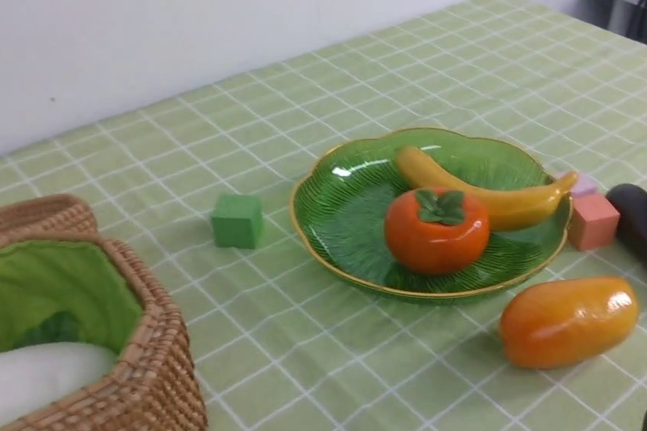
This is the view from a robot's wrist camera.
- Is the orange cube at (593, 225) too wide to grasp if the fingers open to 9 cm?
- Nope.
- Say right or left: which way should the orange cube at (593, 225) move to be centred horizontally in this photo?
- Left.
